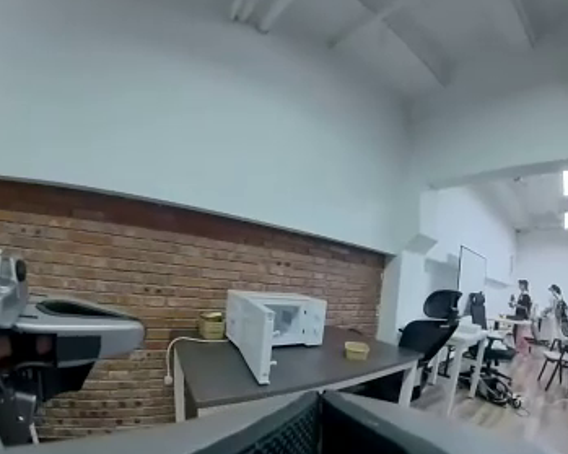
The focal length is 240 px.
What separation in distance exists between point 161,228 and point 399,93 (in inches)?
99.81

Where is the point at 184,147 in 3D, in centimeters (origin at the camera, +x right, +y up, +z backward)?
(-52.5, 42.7, -128.6)

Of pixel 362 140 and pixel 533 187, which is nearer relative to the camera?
pixel 362 140

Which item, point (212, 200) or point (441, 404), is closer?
point (212, 200)

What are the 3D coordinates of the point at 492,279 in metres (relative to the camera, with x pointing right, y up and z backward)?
(3.739, -0.815, -3.400)

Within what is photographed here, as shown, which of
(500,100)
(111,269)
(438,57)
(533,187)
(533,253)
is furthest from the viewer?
(533,253)

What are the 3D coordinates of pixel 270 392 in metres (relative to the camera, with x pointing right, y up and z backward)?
(-0.056, -0.512, -0.661)

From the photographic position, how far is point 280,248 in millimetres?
1653

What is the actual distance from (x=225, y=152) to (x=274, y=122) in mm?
393

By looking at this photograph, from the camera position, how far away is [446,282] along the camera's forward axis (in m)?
2.528

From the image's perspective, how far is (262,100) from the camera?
1540 millimetres

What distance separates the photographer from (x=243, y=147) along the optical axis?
1.449m

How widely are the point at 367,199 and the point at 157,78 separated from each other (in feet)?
5.367

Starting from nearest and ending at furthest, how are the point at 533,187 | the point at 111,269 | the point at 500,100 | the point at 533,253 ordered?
1. the point at 111,269
2. the point at 500,100
3. the point at 533,187
4. the point at 533,253

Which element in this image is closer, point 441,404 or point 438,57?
point 441,404

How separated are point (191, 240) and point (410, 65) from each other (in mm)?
2345

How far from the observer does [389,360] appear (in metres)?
1.012

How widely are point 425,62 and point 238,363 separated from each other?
263.7 centimetres

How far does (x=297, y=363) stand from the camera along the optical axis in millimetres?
924

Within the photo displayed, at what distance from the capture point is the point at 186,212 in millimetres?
1381

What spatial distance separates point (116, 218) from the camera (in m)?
1.198

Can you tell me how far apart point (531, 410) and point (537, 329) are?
2.739m

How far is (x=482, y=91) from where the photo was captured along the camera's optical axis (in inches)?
66.37
